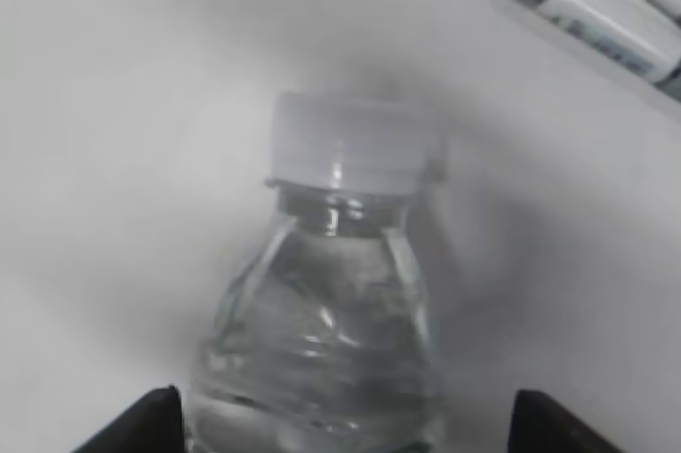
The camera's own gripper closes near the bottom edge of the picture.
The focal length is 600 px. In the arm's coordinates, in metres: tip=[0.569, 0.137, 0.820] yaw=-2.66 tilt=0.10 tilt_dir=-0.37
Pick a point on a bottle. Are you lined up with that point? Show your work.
Bottle: at (321, 370)
Spot straight below the gripper: (350, 403)
Error right in the picture ≈ -0.007 m
Error up in the picture ≈ 0.006 m
Picture right, in the arm's axes = (cos(yaw), sin(yaw)) = (cos(-2.66), sin(-2.66)) = (-0.886, -0.463)
Picture up, in the arm's axes = (-sin(yaw), cos(yaw)) = (0.463, -0.886)
Move = error right · picture right + error up · picture up = -0.007 · (-0.886, -0.463) + 0.006 · (0.463, -0.886) = (0.009, -0.002) m
New position = tip + move = (0.569, 0.137) + (0.009, -0.002) = (0.578, 0.135) m
Distance to move = √(0.009² + (-0.002)²) = 0.009 m
Lined up (within 0.02 m)? 0.009 < 0.02, so yes
